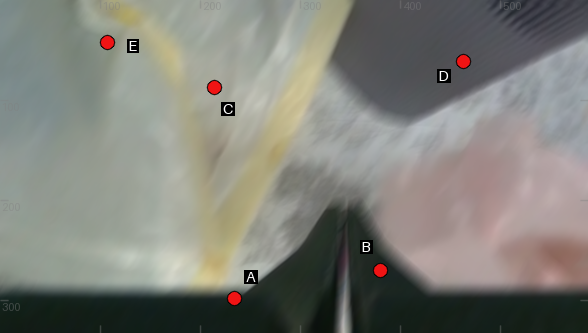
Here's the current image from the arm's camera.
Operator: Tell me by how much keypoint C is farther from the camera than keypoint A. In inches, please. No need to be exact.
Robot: Keypoint C sits 17 in further back.
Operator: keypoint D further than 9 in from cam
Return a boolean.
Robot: true
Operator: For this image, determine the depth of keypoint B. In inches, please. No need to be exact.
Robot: Keypoint B sits about 4 in away.
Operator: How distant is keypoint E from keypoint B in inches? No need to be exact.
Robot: Around 13 in.
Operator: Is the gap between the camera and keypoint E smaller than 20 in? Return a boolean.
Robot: true
